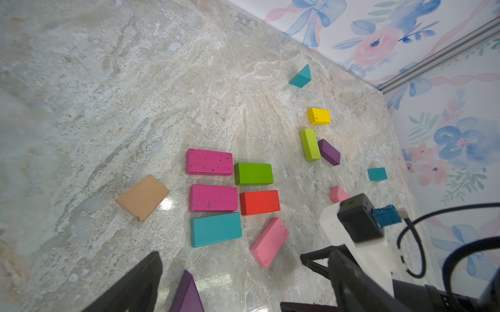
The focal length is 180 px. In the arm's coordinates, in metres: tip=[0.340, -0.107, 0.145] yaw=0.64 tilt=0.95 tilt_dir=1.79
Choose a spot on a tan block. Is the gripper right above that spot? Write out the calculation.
Tan block: at (143, 197)
Going straight down, the gripper lands at: (191, 244)
Offset right in the picture ~ -0.055 m
Offset up in the picture ~ 0.041 m
Picture right, in the arm's axes = (cos(yaw), sin(yaw)) = (cos(0.64), sin(0.64)) = (0.802, 0.597)
Picture up, in the arm's axes = (-sin(yaw), cos(yaw)) = (-0.597, 0.802)
Move = offset right * picture right + offset up * picture up = -0.055 * (0.802, 0.597) + 0.041 * (-0.597, 0.802) = (-0.069, 0.000) m
Target = tip + move = (0.340, -0.107) + (-0.069, 0.000) = (0.271, -0.107) m
Distance to move = sqrt((-0.069)**2 + 0.000**2) = 0.069 m
Lined up (within 0.02 m)? 0.069 >= 0.02, so no
